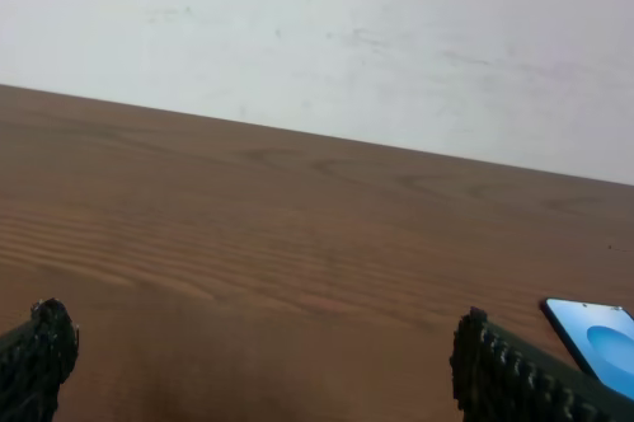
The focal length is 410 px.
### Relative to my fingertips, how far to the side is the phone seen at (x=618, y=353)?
Right 27.8 cm

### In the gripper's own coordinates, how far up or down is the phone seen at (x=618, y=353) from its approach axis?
Down 18.1 cm

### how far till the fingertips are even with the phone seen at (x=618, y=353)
16.2 cm

